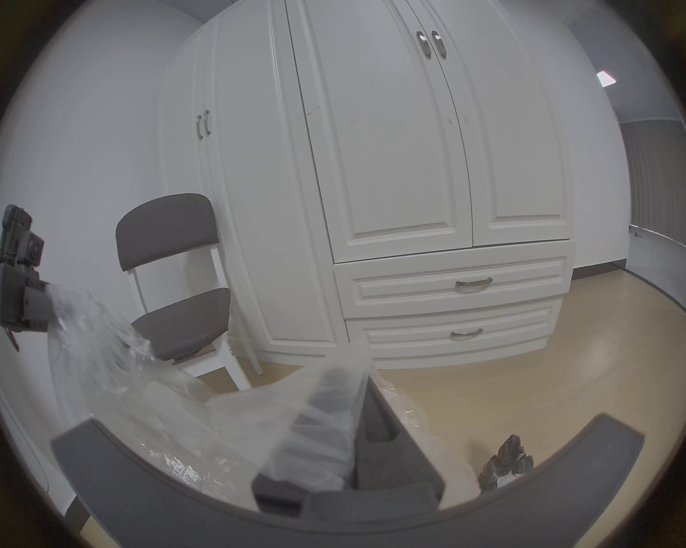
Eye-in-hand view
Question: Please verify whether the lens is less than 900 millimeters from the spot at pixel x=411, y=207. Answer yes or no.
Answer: Yes

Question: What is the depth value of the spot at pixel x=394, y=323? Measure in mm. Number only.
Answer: 567

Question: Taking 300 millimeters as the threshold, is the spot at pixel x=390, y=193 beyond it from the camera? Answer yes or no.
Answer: Yes

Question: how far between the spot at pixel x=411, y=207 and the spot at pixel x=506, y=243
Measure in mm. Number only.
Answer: 299

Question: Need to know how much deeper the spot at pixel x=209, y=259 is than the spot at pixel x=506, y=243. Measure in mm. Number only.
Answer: 239

